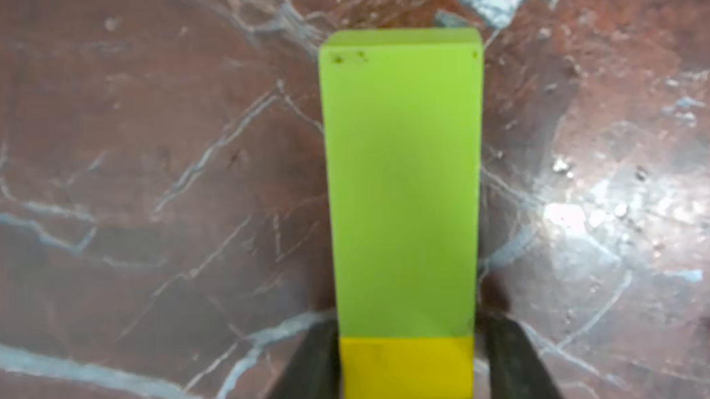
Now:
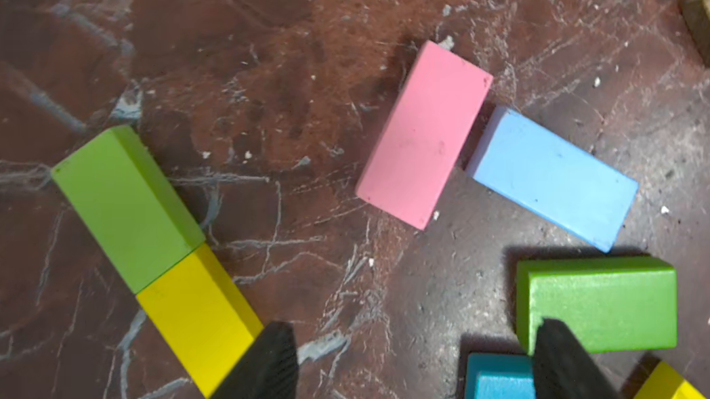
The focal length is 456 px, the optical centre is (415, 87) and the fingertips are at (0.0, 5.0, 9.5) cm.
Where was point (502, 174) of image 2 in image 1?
out of view
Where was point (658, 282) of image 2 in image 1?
out of view
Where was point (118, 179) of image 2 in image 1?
[435, 151]
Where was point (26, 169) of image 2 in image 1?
out of view
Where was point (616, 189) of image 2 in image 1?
out of view
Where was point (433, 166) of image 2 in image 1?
out of view
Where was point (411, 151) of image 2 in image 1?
out of view
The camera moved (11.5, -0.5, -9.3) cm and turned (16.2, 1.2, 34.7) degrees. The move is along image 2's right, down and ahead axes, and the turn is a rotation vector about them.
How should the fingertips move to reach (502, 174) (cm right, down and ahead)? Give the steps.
Match in image 1: out of view, so can't triangulate
Estimated depth ≈ 17.2 cm
Right of the camera ≈ 3.3 cm
Down from the camera ≈ 3.1 cm
From the fingertips = (right, down, depth) − fingertips = (3.3, 3.1, 17.2) − (0.0, 5.0, 9.5) = (3.3, -1.9, 7.7) cm
Would the fingertips close on that exact spot? no
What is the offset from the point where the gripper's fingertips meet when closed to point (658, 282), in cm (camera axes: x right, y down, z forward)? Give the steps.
Match in image 1: out of view, so can't triangulate
Estimated depth ≈ 17.7 cm
Right of the camera ≈ 9.5 cm
Down from the camera ≈ 7.1 cm
From the fingertips = (right, down, depth) − fingertips = (9.5, 7.1, 17.7) − (0.0, 5.0, 9.5) = (9.5, 2.1, 8.2) cm
Would the fingertips close on that exact spot? no
